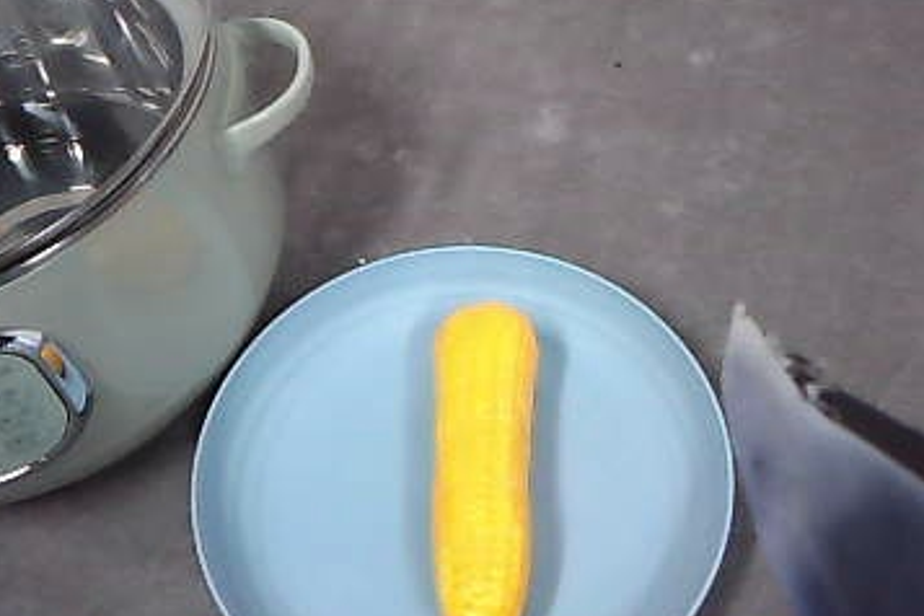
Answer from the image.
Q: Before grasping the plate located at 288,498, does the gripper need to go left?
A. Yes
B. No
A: A.
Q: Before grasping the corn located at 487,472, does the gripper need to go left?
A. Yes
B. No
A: B.
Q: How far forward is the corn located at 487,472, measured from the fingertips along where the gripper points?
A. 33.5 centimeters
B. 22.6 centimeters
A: B.
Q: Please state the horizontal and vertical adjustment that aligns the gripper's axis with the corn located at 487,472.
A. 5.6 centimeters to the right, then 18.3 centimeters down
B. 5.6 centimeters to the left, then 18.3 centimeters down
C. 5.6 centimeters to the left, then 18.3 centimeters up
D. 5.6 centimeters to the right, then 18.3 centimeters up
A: A.
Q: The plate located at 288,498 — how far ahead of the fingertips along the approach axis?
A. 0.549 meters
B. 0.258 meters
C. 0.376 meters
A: B.
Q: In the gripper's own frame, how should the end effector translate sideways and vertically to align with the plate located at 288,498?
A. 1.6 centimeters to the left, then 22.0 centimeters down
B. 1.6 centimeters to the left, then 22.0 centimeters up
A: A.
